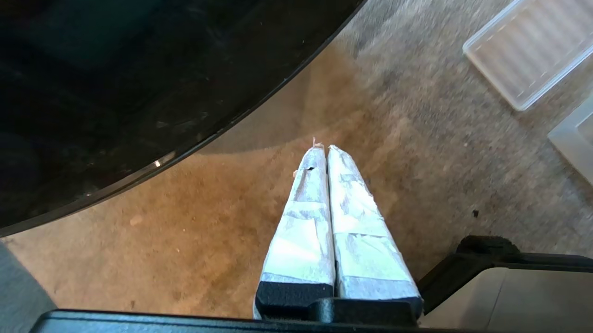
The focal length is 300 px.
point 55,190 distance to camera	0.189 metres.
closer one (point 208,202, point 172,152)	Point 172,152.
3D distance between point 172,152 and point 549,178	0.739 metres.
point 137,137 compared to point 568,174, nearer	Point 137,137.
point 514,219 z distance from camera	0.614 metres.
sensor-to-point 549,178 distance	0.615 metres.
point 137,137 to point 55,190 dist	0.062 metres.
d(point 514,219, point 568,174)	0.146 metres.
